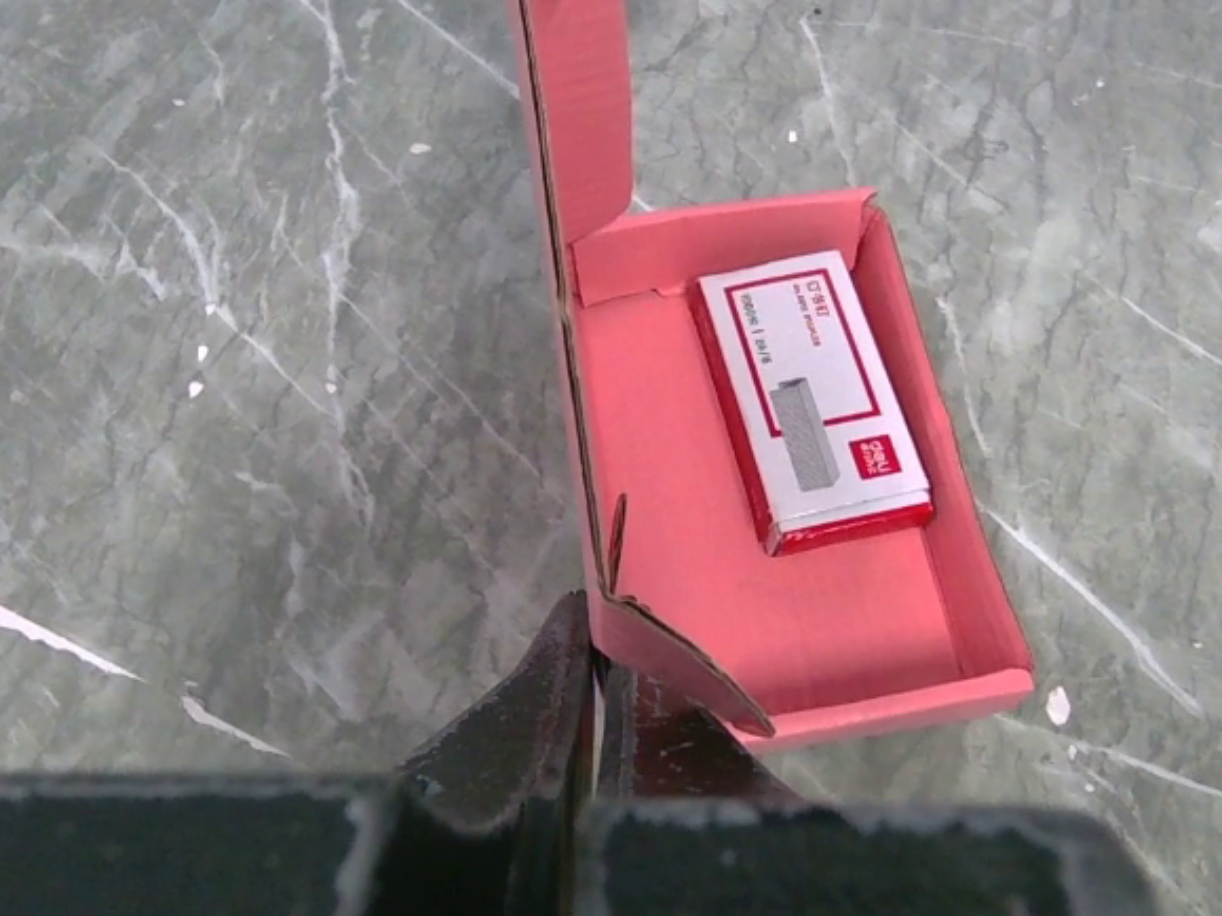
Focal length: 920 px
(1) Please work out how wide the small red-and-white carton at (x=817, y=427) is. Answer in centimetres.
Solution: 3.9 centimetres, roughly.
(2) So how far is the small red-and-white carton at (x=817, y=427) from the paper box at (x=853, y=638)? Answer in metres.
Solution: Roughly 0.049 metres in a straight line.
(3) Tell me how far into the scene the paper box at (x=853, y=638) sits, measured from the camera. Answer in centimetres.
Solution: It's 21.0 centimetres away.
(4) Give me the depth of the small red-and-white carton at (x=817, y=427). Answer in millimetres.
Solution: Somewhere near 212 millimetres.
